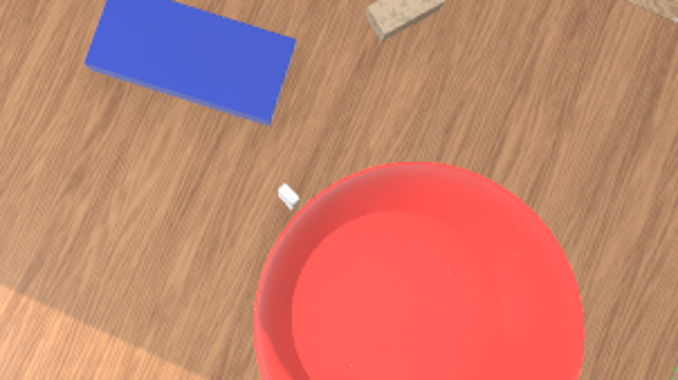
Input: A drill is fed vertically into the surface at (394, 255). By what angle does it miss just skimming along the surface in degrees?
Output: About 90°.
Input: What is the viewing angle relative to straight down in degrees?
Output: About 7°.
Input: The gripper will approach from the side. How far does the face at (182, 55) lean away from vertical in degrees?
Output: About 90°.
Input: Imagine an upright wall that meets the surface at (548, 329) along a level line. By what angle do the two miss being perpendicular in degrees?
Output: About 76°.
